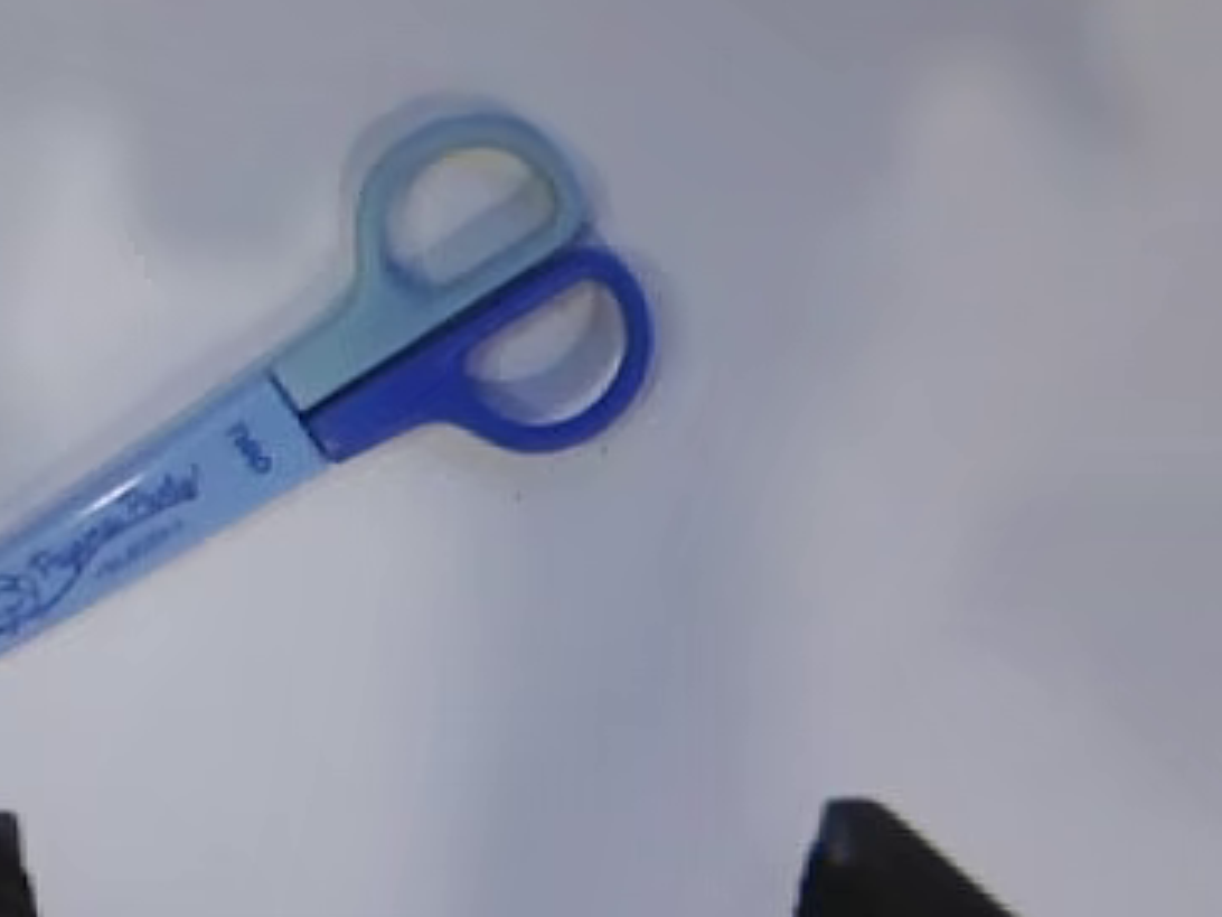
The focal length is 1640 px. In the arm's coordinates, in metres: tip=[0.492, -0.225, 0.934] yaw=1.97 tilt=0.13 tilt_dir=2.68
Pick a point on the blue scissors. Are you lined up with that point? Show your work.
Blue scissors: pixel (290, 421)
Going straight down, the gripper lands at: (309, 379)
Gap right in the image ≈ -0.004 m
Gap up in the image ≈ -0.006 m
Image right, in the arm's axes = (cos(yaw), sin(yaw)) = (cos(1.97), sin(1.97)) = (-0.389, 0.921)
Image up, in the arm's axes = (-sin(yaw), cos(yaw)) = (-0.921, -0.389)
Move = gap right · image right + gap up · image up = -0.004 · (-0.389, 0.921) + (-0.006) · (-0.921, -0.389) = (0.007, -0.001) m
Target = tip + move = (0.492, -0.225) + (0.007, -0.001) = (0.499, -0.226) m
Distance to move = √(0.007² + (-0.001)²) = 0.007 m
Lined up (within 0.02 m)? 0.007 < 0.02, so yes
